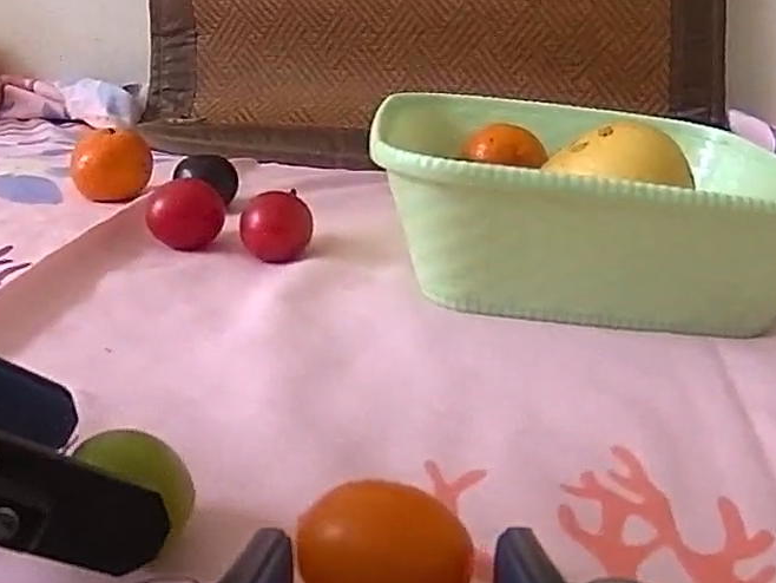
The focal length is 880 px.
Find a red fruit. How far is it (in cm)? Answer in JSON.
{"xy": [183, 214], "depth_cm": 33.6}
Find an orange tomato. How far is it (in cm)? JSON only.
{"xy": [386, 555], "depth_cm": 14.1}
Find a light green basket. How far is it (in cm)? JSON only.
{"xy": [504, 241], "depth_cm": 28.1}
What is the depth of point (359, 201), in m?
0.423
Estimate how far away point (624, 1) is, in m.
0.509
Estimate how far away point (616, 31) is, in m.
0.519
